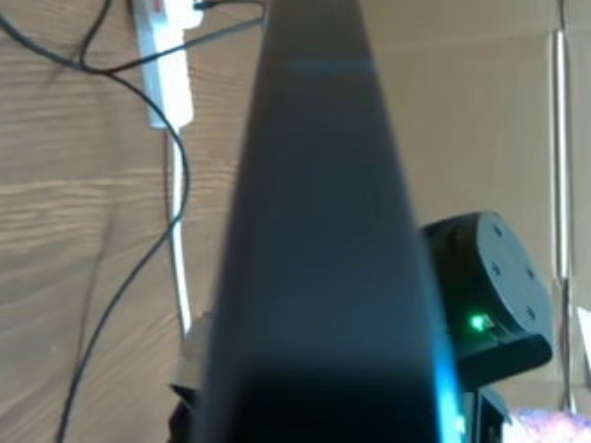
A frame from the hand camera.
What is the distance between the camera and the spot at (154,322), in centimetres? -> 63.4 centimetres
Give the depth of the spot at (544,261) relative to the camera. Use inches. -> 37.8 inches
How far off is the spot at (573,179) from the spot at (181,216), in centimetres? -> 61.9 centimetres
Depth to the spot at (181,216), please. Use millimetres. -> 681 millimetres
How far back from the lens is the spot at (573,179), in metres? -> 0.925 metres
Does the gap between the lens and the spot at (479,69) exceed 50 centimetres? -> yes
